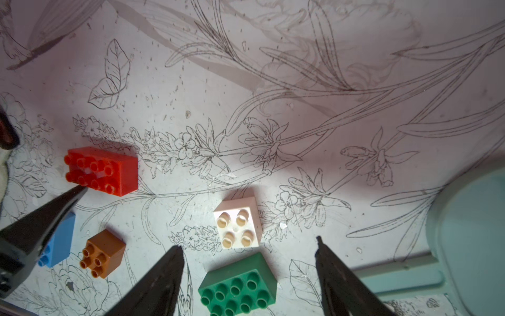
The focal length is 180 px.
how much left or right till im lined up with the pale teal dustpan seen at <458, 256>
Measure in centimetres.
14 cm right
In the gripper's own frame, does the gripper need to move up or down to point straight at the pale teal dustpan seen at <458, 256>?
Down
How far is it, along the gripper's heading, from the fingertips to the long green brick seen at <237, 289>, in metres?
Approx. 0.02 m
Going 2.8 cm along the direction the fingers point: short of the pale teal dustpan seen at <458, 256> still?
Nope
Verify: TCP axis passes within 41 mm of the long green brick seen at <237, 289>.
Nope
